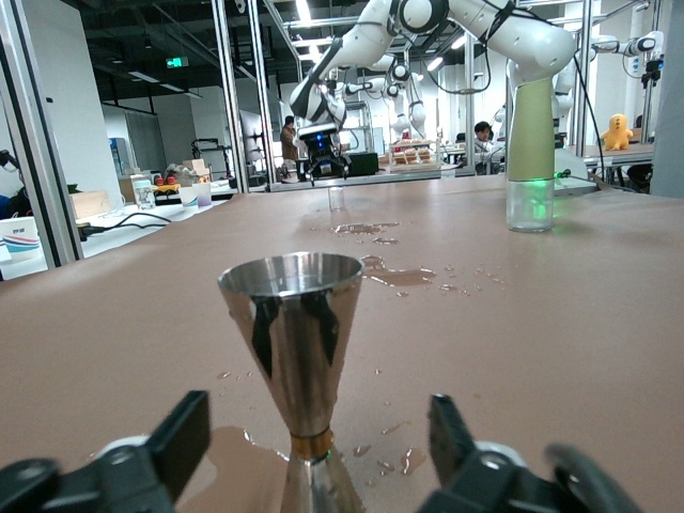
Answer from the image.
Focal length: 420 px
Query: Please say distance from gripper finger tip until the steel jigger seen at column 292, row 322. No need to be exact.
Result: 7 centimetres
